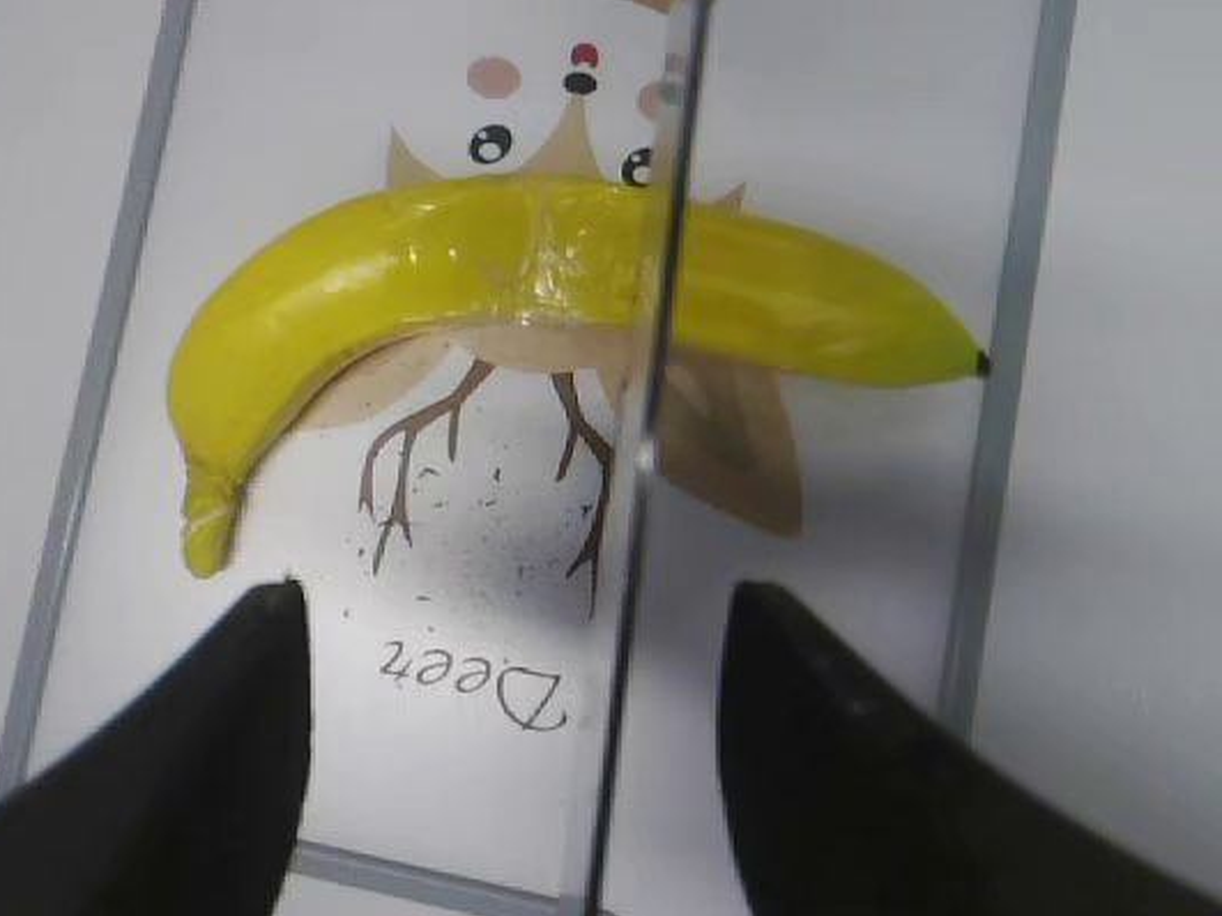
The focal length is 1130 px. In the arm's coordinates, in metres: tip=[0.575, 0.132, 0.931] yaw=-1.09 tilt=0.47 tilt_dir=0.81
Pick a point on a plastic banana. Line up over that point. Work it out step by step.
Plastic banana: at (482, 252)
Going straight down, the gripper lands at: (605, 562)
Gap right in the image: about -0.025 m
Gap up in the image: about 0.071 m
Image right, in the arm's axes = (cos(yaw), sin(yaw)) = (cos(-1.09), sin(-1.09)) = (0.462, -0.887)
Image up, in the arm's axes = (-sin(yaw), cos(yaw)) = (0.887, 0.462)
Move = gap right * image right + gap up * image up = -0.025 * (0.462, -0.887) + 0.071 * (0.887, 0.462) = (0.051, 0.055) m
New position = tip + move = (0.575, 0.132) + (0.051, 0.055) = (0.626, 0.187) m
Distance to move = sqrt(0.051^2 + 0.055^2) = 0.075 m
Lined up before the move (within 0.02 m)? 0.075 >= 0.02, so no
